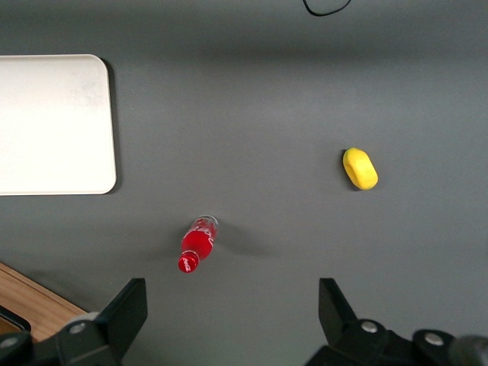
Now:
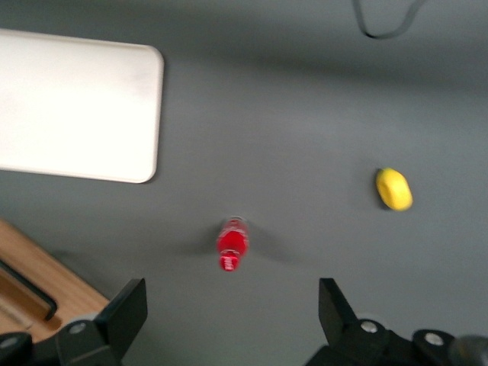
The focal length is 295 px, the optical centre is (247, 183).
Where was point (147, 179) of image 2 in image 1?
[111, 189]
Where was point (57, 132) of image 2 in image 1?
[13, 153]
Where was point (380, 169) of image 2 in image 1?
[344, 150]
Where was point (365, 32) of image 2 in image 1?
[310, 10]
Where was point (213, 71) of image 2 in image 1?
[160, 71]
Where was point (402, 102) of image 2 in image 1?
[357, 78]
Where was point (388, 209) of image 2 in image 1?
[357, 189]
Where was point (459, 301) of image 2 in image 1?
[442, 273]
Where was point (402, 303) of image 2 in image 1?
[385, 282]
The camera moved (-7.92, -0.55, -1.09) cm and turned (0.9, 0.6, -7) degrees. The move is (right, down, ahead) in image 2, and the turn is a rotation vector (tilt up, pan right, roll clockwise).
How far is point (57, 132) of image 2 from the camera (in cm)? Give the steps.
In image 1: (13, 153)
Lens distortion: small
Corrected for the turn = (13, 153) rotated by (-0.9, -0.6, 7) degrees = (14, 129)
Parallax in x = 14 - 57 = -43 px
Pixels from centre = 14 - 247 = -233 px
Depth = (focal length * move right - pixels from centre * move ahead) / parallax = (295 * (-7.92) - (-233) * (-1.09)) / (-43) = (-2336.4 - 253.97) / (-43) = -2590.37 / (-43) = 60.2 cm
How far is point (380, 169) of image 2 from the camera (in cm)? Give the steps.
In image 1: (344, 150)
Lens distortion: small
Corrected for the turn = (344, 150) rotated by (-0.9, -0.6, 7) degrees = (343, 167)
Parallax in x = 343 - 380 = -37 px
Pixels from centre = 343 - 247 = 96 px
Depth = (focal length * move right - pixels from centre * move ahead) / parallax = (295 * (-7.92) - 96 * (-1.09)) / (-37) = (-2336.4 - (-104.64)) / (-37) = -2231.76 / (-37) = 60.3 cm
